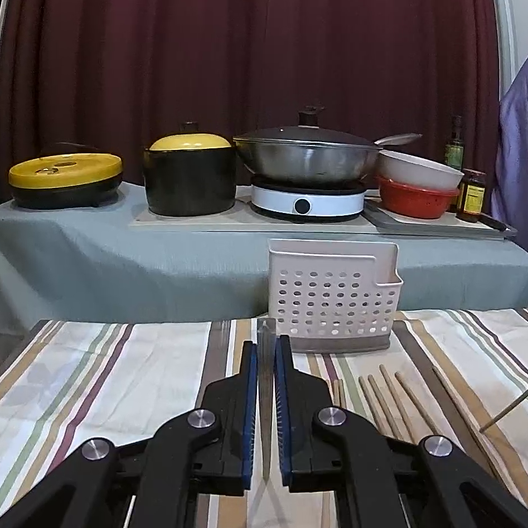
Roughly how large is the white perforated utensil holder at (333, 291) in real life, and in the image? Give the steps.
Real size ≈ 15.9 cm
Opposite edges: (334, 352), (336, 241)
Apparent size = √((336 - 334)² + (352 - 241)²) = 111 px
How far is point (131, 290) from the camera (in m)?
0.602
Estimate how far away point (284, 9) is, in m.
0.839
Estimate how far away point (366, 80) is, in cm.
95.8
